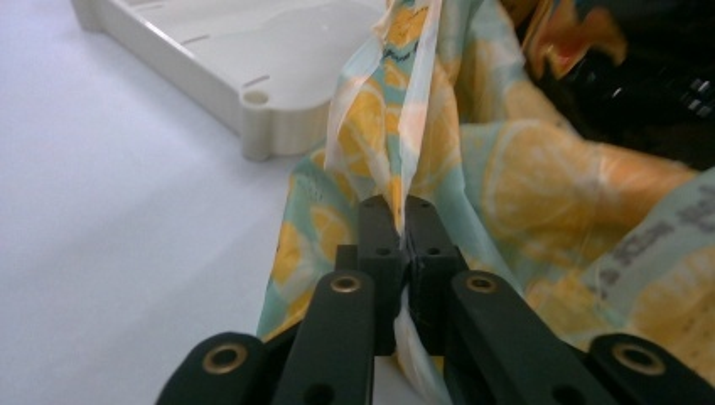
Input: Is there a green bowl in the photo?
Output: No, there is no green bowl in view.
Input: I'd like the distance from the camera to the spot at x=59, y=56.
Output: 22.4 cm
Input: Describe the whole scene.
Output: Two dark gripper fingers reach in from the bottom and hold a crumpled, thin material printed with orange and yellow citrus slices on a pale blue-green background. A white plastic tray sits at the top left on a plain white surface. Something dark and shiny is partly visible at the top right.
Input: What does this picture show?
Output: A black gripper is pinching part of a thin, citrus-patterned sheet or bag on a white surface, with a white plastic tray behind it.
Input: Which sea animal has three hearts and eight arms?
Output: An octopus has three hearts and eight arms.
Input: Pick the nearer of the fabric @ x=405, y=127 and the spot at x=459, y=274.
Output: The spot at x=459, y=274
